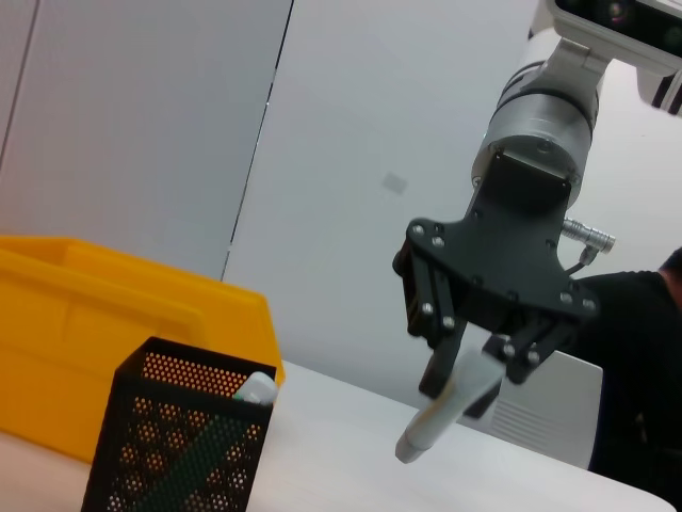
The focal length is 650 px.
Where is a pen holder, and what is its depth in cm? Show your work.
Location: (178, 445)
Opposite edges: (103, 420), (258, 459)
Apparent span = √((258 - 103)² + (459 - 420)²) = 160 px
Actual span ≈ 6.9 cm
Distance from the camera = focal length · actual span / apparent span = 650 · 6.9 / 160 = 28.0 cm
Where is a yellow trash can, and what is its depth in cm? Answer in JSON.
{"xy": [81, 303], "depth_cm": 41.9}
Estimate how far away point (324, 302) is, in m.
0.885
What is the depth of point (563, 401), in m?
1.559
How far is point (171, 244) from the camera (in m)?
0.771
